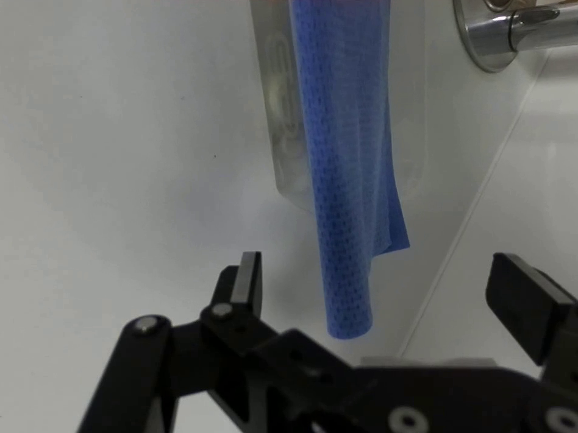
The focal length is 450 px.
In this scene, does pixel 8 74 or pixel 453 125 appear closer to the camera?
pixel 8 74

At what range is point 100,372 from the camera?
23.2 cm

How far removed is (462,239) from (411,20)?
253mm

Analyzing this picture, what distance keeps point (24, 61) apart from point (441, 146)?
0.363 metres

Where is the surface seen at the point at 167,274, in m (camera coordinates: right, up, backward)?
(-0.067, -0.032, -0.249)

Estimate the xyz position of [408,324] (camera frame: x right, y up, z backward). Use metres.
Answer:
(0.123, -0.112, -0.459)

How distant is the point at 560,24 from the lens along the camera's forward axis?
45.1 cm

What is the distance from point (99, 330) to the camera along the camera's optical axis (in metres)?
0.228

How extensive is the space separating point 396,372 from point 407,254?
0.349 meters

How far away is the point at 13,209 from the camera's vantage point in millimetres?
193

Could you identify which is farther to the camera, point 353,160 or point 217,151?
point 217,151

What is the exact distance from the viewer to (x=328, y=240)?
0.194 meters

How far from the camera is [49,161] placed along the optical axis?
20.0 cm

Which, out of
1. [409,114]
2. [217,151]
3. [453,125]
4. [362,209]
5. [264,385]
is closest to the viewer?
[264,385]

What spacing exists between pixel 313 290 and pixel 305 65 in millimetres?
199

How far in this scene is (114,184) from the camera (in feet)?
0.724

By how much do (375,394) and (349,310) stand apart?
11.8 centimetres

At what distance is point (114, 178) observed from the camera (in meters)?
0.221

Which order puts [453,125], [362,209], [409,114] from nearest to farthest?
[362,209]
[409,114]
[453,125]

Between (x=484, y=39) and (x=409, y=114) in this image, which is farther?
(x=484, y=39)

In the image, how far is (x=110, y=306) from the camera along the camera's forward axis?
0.753ft

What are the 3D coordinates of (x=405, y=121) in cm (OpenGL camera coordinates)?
(10.1, 8.2, -38.6)

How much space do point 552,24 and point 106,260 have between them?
481mm
